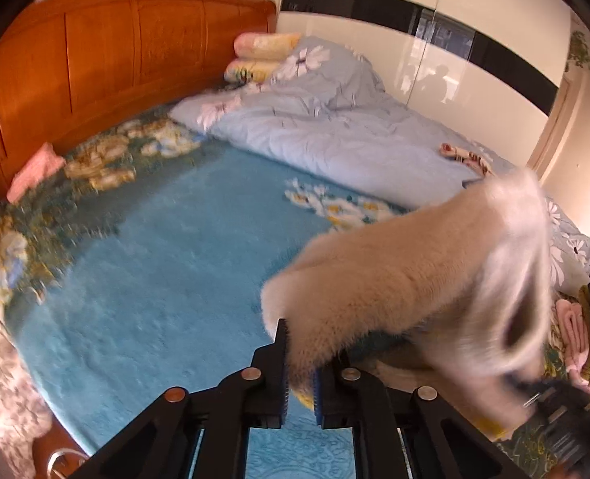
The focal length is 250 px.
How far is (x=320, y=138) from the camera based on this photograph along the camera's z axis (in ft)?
1.67

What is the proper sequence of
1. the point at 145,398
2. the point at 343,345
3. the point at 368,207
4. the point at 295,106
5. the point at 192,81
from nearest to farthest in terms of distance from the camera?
the point at 343,345, the point at 145,398, the point at 368,207, the point at 295,106, the point at 192,81

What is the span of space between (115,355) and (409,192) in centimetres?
53.0

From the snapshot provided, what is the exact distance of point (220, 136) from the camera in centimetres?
55.5

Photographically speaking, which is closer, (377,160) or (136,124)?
(377,160)

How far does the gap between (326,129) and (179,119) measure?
423 millimetres

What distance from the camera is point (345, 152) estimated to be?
0.49 meters

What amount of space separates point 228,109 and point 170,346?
545 millimetres

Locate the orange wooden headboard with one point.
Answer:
(91, 65)

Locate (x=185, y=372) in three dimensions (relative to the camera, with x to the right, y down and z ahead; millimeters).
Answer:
(-107, 127, 197)

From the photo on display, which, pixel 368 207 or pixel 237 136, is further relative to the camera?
pixel 237 136

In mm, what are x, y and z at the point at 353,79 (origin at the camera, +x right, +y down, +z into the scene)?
(234, -656, 831)

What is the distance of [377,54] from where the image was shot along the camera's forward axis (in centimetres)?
123.8

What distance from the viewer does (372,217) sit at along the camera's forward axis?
422 millimetres

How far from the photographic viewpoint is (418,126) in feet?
2.72

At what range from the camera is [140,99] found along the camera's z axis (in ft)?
2.23

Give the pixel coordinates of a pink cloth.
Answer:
(35, 170)

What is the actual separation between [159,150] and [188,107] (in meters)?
0.17

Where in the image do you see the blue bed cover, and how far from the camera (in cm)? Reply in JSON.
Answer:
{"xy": [160, 283], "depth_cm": 26.5}

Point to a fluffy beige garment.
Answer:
(406, 275)

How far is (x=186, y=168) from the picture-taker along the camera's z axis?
46.3 cm

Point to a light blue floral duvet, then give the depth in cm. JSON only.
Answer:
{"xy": [333, 138], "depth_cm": 53.2}
